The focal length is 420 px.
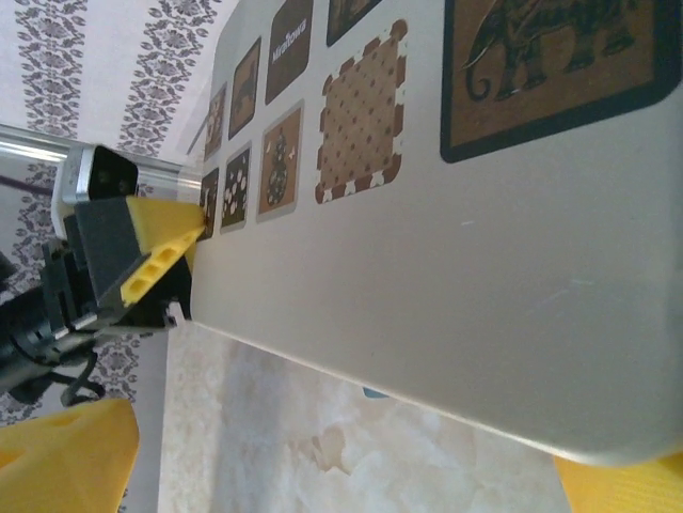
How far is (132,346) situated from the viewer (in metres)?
0.739

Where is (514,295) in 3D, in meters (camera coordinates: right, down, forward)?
(0.028, 0.006, 0.068)

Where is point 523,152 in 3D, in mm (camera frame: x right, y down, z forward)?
(30, -18, 68)

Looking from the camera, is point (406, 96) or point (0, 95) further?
point (0, 95)

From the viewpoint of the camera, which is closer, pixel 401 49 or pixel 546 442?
pixel 546 442

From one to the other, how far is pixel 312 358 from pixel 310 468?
18.8 centimetres

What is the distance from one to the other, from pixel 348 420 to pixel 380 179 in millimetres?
182

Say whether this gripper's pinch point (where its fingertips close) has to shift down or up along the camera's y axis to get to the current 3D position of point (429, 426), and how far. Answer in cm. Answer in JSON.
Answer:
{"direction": "down", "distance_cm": 4.0}

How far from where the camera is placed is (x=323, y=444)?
0.263m

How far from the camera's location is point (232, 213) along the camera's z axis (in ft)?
0.644

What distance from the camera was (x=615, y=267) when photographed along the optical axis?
56 mm

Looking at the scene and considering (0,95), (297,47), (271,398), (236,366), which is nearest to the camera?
(297,47)

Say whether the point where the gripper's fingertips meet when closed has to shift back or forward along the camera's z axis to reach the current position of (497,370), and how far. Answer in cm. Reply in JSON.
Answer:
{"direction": "back", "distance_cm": 2.4}

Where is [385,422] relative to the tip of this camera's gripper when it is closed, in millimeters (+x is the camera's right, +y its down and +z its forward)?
(22, 48, 123)

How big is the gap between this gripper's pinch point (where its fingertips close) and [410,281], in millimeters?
34

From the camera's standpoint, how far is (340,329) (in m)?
0.109

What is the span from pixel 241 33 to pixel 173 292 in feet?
0.590

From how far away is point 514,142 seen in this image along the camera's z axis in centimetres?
7.0

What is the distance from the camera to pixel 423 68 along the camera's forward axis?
91 millimetres

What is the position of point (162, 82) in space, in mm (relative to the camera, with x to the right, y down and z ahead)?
(-264, -263, 615)

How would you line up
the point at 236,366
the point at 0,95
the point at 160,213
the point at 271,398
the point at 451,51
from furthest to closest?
1. the point at 0,95
2. the point at 236,366
3. the point at 271,398
4. the point at 160,213
5. the point at 451,51

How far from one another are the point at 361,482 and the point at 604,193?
216mm

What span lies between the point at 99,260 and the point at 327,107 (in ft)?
0.518

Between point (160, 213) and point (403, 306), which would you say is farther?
point (160, 213)

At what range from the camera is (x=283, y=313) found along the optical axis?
139mm

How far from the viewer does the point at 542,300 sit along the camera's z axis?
2.51 inches

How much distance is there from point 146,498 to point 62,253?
627 mm
